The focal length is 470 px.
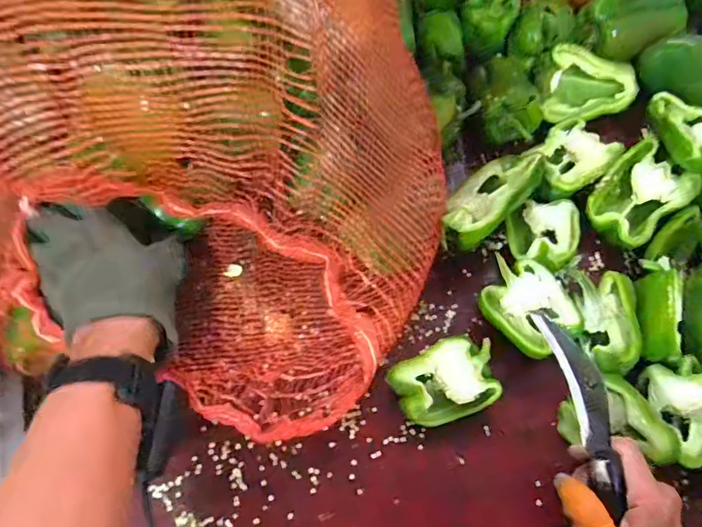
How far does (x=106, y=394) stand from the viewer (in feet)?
0.923

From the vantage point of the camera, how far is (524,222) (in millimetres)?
469

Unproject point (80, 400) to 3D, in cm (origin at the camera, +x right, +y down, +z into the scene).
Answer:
(-15.3, 7.9, 27.2)

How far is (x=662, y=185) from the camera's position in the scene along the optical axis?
46.0 centimetres

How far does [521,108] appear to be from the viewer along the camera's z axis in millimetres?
496

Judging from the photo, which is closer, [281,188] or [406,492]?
[406,492]

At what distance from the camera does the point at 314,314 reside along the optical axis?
1.493ft

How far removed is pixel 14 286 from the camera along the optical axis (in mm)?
365

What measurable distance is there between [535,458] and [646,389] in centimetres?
11.2

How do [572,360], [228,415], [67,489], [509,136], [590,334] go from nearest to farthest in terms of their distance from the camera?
[67,489], [572,360], [228,415], [590,334], [509,136]

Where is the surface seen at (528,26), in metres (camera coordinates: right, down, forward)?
(0.192, -0.252, 0.528)

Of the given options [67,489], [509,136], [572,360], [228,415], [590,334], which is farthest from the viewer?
[509,136]

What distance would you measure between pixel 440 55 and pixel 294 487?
463 millimetres

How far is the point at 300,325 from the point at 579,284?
264 millimetres

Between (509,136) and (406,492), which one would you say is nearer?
(406,492)

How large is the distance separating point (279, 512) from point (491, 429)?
0.628 ft

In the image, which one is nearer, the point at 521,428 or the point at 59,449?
the point at 59,449

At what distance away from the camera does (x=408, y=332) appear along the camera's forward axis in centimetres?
43.9

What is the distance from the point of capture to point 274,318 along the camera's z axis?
445 mm

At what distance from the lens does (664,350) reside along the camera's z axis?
37.5cm

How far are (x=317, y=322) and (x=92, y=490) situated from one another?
24.1 cm

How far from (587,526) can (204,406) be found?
0.974 ft

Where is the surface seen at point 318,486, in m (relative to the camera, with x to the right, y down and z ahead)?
(-0.027, 0.188, 0.382)
